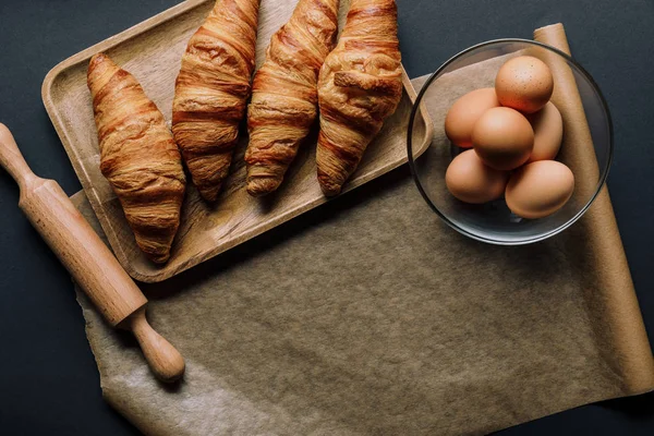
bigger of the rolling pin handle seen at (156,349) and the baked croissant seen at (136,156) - the baked croissant
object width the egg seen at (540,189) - 4.4 cm
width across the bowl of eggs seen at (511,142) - 16.9 cm
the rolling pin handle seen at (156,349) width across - 2.3 cm
